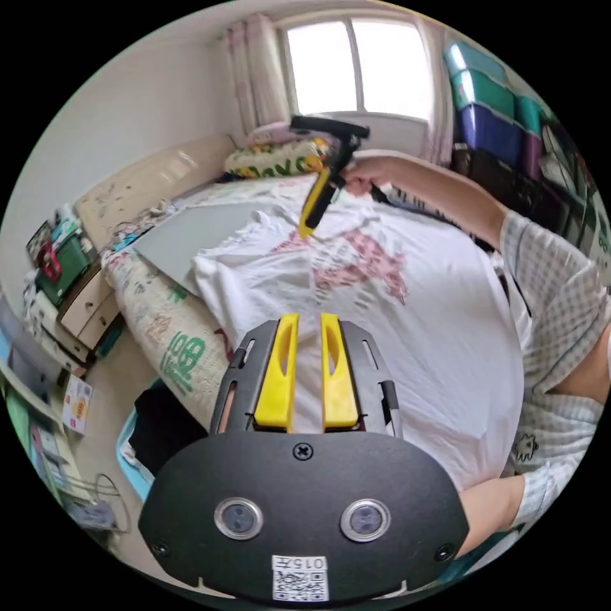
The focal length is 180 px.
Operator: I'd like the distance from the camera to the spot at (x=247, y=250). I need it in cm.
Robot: 64 centimeters
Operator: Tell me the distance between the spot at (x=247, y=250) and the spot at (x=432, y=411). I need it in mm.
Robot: 735 millimeters
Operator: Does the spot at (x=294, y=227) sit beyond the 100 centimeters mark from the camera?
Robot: no
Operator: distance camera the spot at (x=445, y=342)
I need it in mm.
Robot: 333 millimeters
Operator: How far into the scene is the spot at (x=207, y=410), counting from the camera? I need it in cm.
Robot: 32 centimeters
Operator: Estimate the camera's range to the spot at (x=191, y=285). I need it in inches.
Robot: 22 inches
